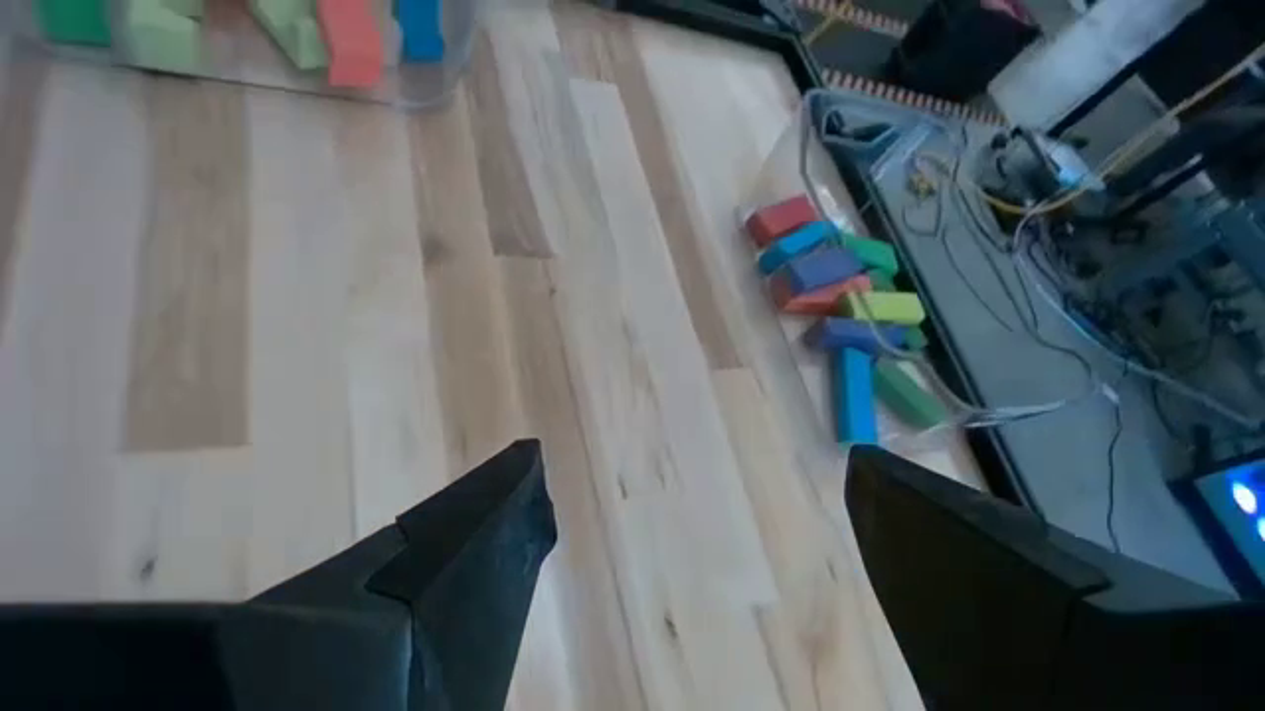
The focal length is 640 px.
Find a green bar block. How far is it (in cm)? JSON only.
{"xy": [912, 403], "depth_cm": 48.1}
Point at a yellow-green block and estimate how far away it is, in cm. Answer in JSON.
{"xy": [894, 307], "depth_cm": 50.9}
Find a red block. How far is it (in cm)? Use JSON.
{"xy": [775, 220], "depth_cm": 51.1}
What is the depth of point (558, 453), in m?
0.354
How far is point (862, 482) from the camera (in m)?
0.100
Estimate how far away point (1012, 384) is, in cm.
229.6
